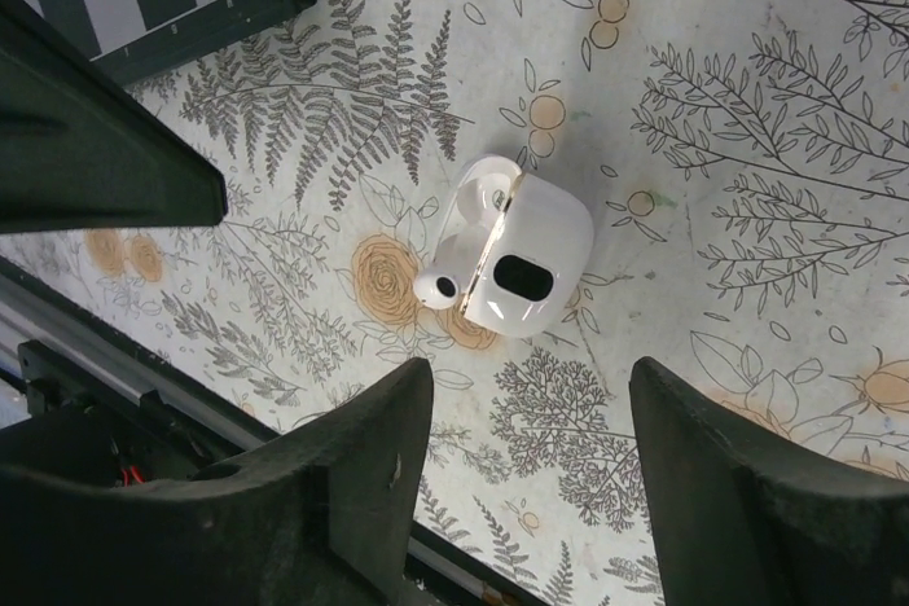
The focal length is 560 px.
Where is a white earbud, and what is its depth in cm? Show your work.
Location: (434, 282)
Edges: (417, 277), (455, 302)
Size in pixels = sqrt((455 - 417)^2 + (302 - 277)^2) = 45 px
Physical size: about 1.5 cm
Depth = focal length * physical size / size in pixels = 560 * 1.5 / 45 = 18.7 cm
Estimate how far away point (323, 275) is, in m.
0.25
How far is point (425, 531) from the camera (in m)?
0.27
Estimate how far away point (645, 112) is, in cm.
16.9
